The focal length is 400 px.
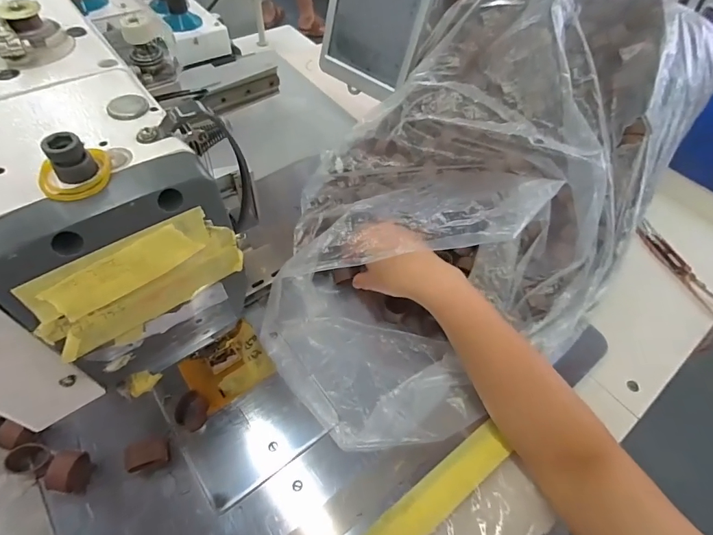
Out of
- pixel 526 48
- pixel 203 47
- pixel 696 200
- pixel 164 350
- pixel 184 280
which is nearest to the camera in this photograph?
pixel 184 280

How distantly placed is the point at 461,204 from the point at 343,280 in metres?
0.151

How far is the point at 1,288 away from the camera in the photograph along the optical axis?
17.4cm

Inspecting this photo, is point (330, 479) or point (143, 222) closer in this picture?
point (143, 222)

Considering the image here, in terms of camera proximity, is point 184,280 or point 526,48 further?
point 526,48

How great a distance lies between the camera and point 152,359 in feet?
0.861

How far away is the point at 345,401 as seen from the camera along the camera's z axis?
394mm

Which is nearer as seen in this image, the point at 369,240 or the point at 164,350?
the point at 164,350

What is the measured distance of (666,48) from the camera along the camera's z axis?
0.463 m

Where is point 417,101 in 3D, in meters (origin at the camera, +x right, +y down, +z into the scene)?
(0.072, -0.198, 0.480)

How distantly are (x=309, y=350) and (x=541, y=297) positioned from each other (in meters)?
0.251

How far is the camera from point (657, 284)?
51.4 centimetres

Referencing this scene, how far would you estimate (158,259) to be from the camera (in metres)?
0.215

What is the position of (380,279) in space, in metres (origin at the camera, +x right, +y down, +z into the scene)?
(0.023, 0.012, 0.393)

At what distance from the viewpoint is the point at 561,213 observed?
0.464 m

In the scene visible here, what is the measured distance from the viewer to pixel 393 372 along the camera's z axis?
16.10 inches

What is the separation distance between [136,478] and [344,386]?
0.637 feet

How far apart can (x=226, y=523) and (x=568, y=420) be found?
0.294 m

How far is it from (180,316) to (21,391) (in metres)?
0.091

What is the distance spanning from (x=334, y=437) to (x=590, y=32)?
22.70 inches

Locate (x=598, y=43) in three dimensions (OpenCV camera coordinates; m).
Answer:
(0.305, -0.282, 0.507)

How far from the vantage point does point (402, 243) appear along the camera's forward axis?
1.187 feet

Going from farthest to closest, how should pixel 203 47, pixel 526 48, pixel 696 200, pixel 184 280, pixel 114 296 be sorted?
pixel 203 47 > pixel 696 200 > pixel 526 48 > pixel 184 280 > pixel 114 296
